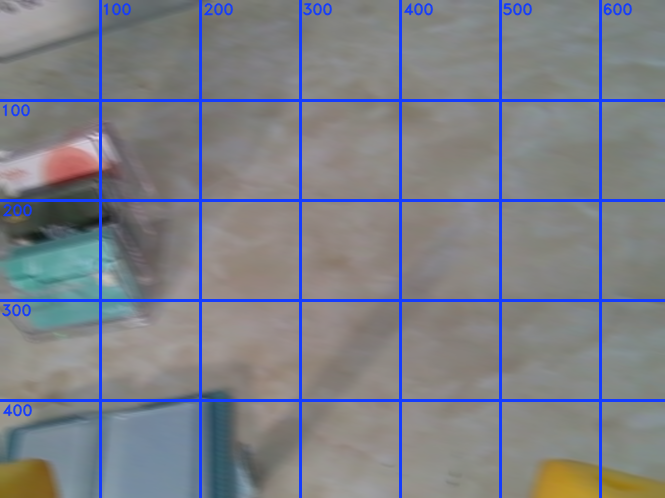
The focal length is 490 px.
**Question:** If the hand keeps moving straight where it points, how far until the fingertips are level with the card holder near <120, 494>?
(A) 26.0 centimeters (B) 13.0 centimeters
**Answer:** B

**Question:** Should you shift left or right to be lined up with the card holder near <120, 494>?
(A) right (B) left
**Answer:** B

